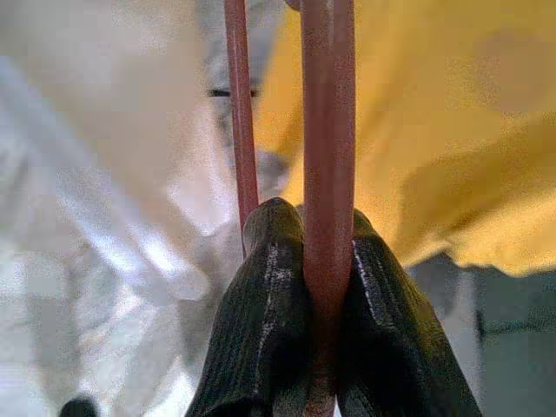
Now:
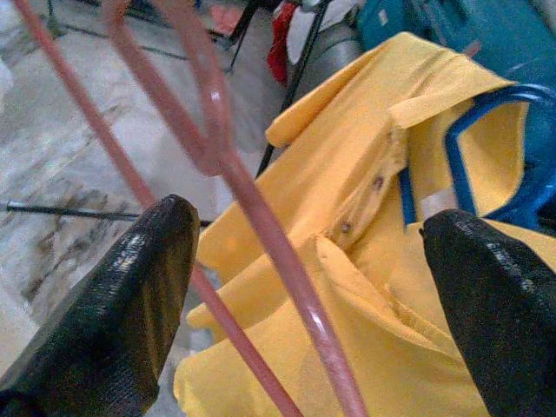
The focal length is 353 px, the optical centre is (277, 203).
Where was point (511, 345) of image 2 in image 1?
on the gripper
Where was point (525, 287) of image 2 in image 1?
on the gripper
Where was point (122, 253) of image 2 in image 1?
on the gripper
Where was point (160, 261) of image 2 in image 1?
on the gripper
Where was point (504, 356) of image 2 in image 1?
on the gripper
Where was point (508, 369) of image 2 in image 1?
on the gripper
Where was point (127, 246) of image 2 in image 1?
on the gripper
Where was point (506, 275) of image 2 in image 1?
on the gripper
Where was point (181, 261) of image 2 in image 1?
on the gripper
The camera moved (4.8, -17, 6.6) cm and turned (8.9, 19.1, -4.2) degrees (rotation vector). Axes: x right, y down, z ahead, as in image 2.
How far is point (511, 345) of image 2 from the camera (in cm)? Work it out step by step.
Same point in image 1: it moves with the camera, so can't triangulate
Estimated depth ≈ 6.7 cm
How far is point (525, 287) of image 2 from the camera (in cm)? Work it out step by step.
Same point in image 1: it moves with the camera, so can't triangulate
Estimated depth ≈ 6.4 cm
